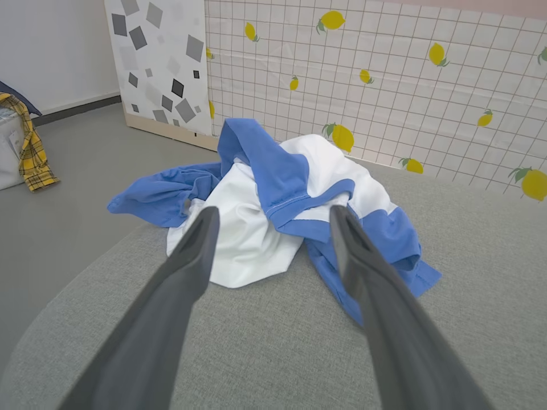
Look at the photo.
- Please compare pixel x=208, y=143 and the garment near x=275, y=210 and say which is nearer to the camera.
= garment near x=275, y=210
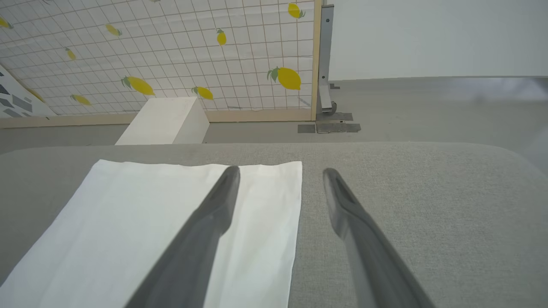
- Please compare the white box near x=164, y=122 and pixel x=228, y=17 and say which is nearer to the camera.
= pixel x=228, y=17
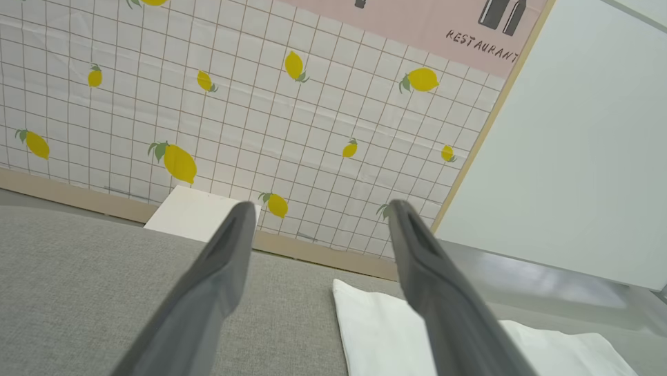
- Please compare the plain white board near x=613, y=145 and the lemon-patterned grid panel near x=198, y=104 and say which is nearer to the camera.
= lemon-patterned grid panel
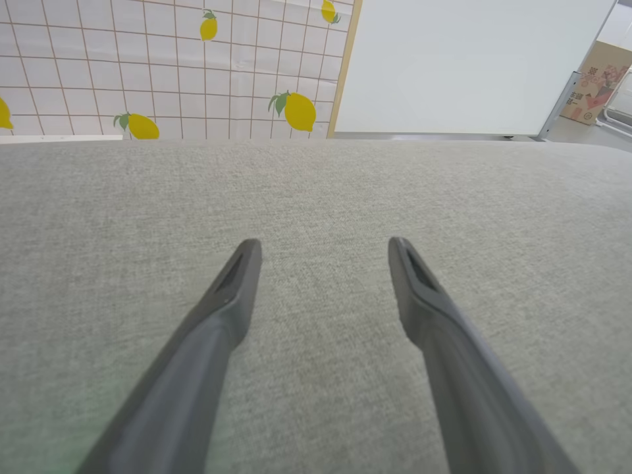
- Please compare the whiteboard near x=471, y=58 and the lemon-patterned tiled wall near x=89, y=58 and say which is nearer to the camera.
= lemon-patterned tiled wall
